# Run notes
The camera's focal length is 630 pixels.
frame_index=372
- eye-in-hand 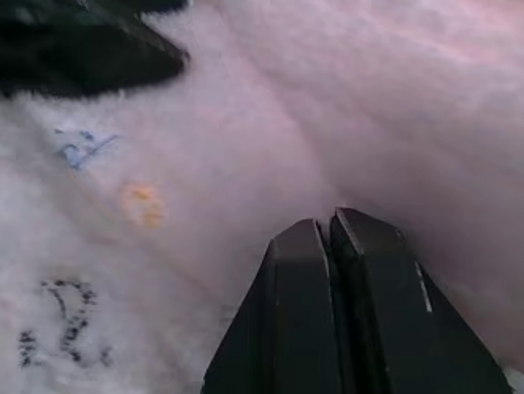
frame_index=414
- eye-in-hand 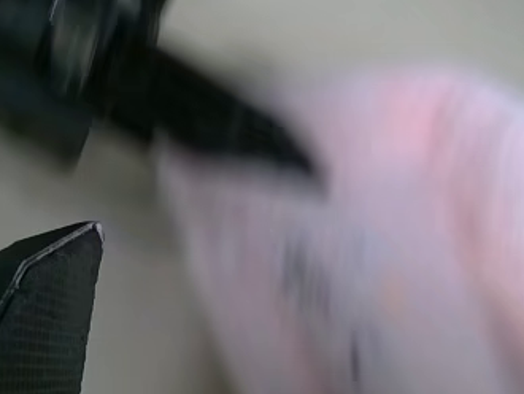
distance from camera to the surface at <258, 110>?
17.9 cm.

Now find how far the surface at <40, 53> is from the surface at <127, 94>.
2.4 cm.

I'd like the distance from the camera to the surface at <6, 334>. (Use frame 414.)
6.7 cm.

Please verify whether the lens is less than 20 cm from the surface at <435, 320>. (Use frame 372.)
Yes.

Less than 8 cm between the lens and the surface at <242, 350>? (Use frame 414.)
No.

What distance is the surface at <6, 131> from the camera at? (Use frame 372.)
10.1 cm.

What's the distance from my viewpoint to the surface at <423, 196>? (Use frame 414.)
23.5 cm.

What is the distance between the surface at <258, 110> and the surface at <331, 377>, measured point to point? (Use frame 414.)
7.7 cm.

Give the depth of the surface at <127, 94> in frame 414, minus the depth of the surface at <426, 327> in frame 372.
10.0 cm.

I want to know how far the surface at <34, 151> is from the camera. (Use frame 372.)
10.0 cm.

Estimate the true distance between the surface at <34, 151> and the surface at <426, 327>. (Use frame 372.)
6.7 cm.

